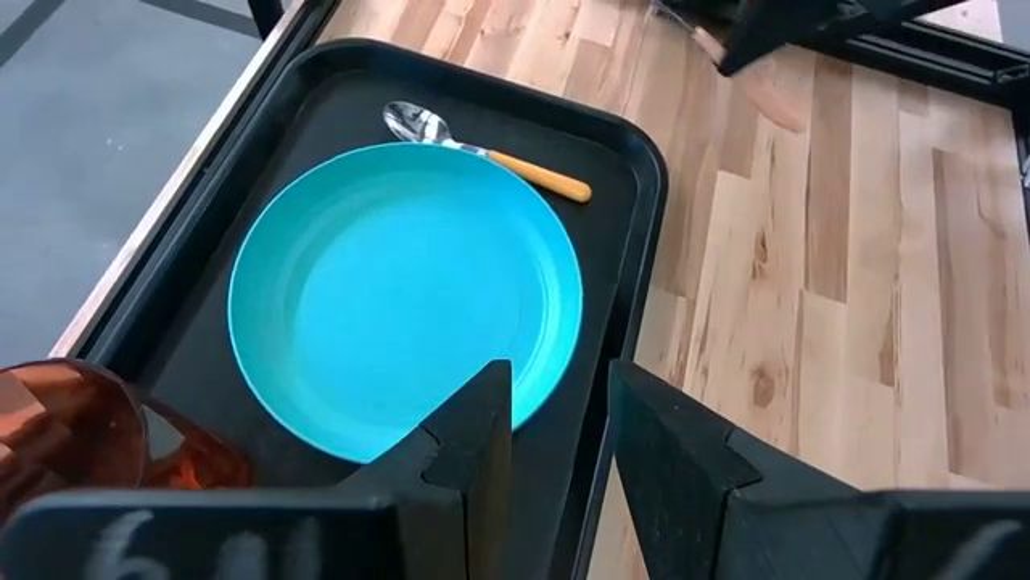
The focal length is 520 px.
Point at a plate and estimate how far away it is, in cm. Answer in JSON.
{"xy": [406, 281], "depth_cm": 41.3}
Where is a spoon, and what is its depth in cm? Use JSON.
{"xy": [416, 123], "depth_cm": 45.9}
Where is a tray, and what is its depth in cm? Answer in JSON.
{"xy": [158, 339], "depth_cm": 37.3}
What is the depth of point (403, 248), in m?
0.42
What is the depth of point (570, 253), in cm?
40.3
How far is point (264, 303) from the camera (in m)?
0.38
